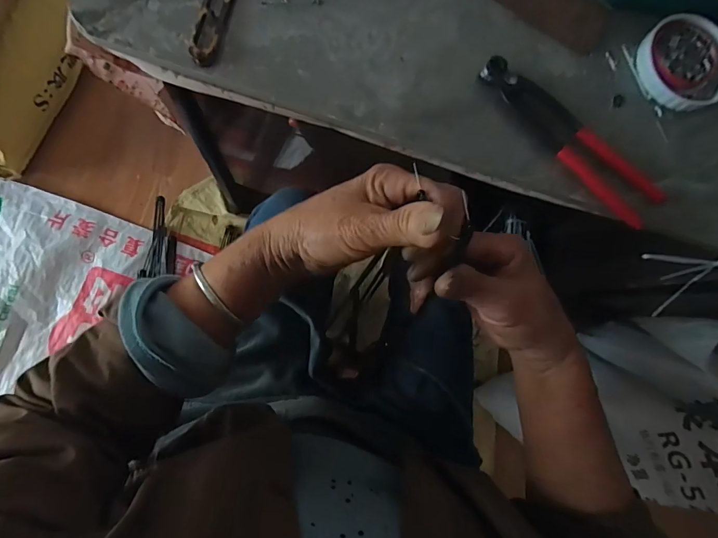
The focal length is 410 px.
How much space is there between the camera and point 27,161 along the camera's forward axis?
99.8 cm

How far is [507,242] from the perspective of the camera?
0.927 ft

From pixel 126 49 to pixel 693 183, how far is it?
521 mm

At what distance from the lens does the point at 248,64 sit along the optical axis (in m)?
0.35

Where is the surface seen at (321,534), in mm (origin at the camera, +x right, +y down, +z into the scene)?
(-22, 152, 233)

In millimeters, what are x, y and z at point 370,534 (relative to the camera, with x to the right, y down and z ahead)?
(7, 160, 247)

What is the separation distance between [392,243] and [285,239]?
69 mm

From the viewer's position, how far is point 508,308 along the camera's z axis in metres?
0.28

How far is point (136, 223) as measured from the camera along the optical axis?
104.6 cm

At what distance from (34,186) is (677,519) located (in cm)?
214.1

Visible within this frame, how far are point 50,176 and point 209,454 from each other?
1.12 meters

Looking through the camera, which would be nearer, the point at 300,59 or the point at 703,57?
the point at 300,59

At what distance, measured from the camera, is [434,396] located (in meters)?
0.51

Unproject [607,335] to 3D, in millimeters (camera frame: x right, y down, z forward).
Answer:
(602, 162, 1032)

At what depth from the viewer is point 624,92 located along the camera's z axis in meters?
0.40

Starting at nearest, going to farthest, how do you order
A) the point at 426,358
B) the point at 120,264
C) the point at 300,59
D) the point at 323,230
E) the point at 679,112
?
the point at 323,230
the point at 300,59
the point at 679,112
the point at 426,358
the point at 120,264

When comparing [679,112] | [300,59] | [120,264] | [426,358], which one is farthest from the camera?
[120,264]

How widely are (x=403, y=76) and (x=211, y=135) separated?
79.7 centimetres

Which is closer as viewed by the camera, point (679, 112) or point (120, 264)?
point (679, 112)

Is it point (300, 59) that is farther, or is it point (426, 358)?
point (426, 358)

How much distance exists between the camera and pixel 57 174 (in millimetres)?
1033

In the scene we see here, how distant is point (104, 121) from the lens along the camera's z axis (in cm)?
106.9

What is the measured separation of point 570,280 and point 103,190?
125.9 cm
